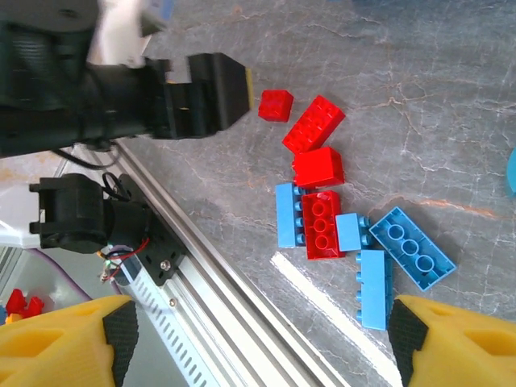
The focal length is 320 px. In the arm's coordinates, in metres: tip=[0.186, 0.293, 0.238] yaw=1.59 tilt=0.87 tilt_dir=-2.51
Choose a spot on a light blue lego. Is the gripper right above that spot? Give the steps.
Light blue lego: pixel (422, 260)
Where the gripper would land: (406, 278)
Gap right in the picture ≈ 0.017 m
Gap up in the picture ≈ 0.015 m
Picture right, in the arm's axes = (cos(yaw), sin(yaw)) = (cos(1.59), sin(1.59)) = (-0.019, 1.000)
Picture up, in the arm's axes = (-sin(yaw), cos(yaw)) = (-1.000, -0.019)
Move = gap right * picture right + gap up * picture up = 0.017 * (-0.019, 1.000) + 0.015 * (-1.000, -0.019) = (-0.015, 0.017) m
Goal = tip + move = (0.186, 0.293) + (-0.015, 0.017) = (0.171, 0.310) m
Length of the move = sqrt((-0.015)^2 + 0.017^2) = 0.023 m
Lined up (within 0.02 m)? 0.023 >= 0.02, so no
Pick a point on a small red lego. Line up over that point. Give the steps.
Small red lego: pixel (318, 168)
Where the gripper would land: (406, 278)
Gap right in the picture ≈ -0.062 m
Gap up in the picture ≈ 0.101 m
Picture right, in the arm's axes = (cos(yaw), sin(yaw)) = (cos(1.59), sin(1.59)) = (-0.019, 1.000)
Picture up, in the arm's axes = (-sin(yaw), cos(yaw)) = (-1.000, -0.019)
Move = gap right * picture right + gap up * picture up = -0.062 * (-0.019, 1.000) + 0.101 * (-1.000, -0.019) = (-0.100, -0.064) m
Goal = tip + move = (0.186, 0.293) + (-0.100, -0.064) = (0.086, 0.229) m
Length of the move = sqrt((-0.100)^2 + (-0.064)^2) = 0.119 m
Lined up already (within 0.02 m)? 0.119 >= 0.02, so no
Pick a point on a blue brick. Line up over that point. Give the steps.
Blue brick: pixel (291, 233)
Where the gripper would land: (406, 278)
Gap right in the picture ≈ -0.093 m
Gap up in the picture ≈ 0.042 m
Picture right, in the arm's axes = (cos(yaw), sin(yaw)) = (cos(1.59), sin(1.59)) = (-0.019, 1.000)
Picture up, in the arm's axes = (-sin(yaw), cos(yaw)) = (-1.000, -0.019)
Move = gap right * picture right + gap up * picture up = -0.093 * (-0.019, 1.000) + 0.042 * (-1.000, -0.019) = (-0.040, -0.094) m
Goal = tip + move = (0.186, 0.293) + (-0.040, -0.094) = (0.146, 0.199) m
Length of the move = sqrt((-0.040)^2 + (-0.094)^2) = 0.102 m
Lined up already (within 0.02 m)? 0.102 >= 0.02, so no
